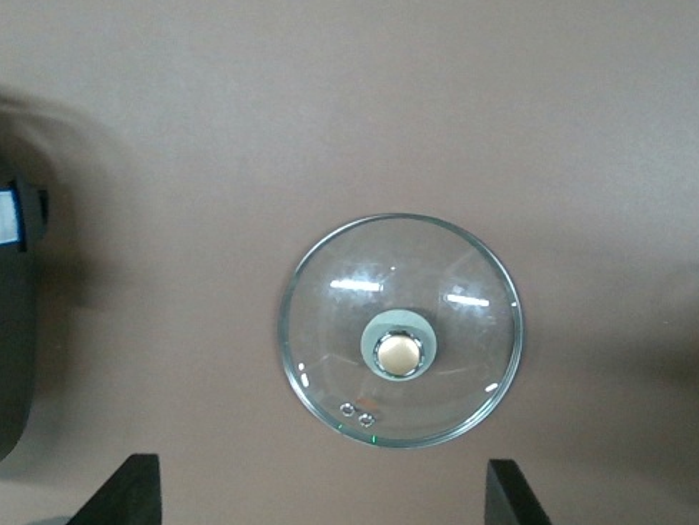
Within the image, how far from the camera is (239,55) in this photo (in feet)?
1.722

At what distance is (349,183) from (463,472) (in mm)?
319

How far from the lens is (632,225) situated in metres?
0.519

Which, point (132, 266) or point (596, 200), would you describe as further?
point (132, 266)

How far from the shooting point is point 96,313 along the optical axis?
1.881 ft

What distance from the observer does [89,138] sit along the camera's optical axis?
1.795 feet

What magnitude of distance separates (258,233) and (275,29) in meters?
0.191

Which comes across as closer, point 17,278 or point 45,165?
point 17,278

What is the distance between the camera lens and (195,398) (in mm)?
579

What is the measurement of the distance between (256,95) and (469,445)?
1.337ft

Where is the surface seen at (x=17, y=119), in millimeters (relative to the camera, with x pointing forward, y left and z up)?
(549, 325, 140)

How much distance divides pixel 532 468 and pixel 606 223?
25.8 cm

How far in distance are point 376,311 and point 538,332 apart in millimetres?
161

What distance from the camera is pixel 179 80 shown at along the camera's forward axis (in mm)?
532

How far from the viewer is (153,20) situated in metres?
0.526

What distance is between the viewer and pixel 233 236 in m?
0.551

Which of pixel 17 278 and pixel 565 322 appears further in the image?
pixel 565 322

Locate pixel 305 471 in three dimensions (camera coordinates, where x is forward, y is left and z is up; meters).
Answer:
(0.581, 0.047, -0.222)

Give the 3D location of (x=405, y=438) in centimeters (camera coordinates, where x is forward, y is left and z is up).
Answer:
(56.6, -5.8, -18.2)

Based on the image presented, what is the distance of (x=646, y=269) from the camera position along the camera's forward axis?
52.3 cm

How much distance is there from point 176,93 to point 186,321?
22.3 cm
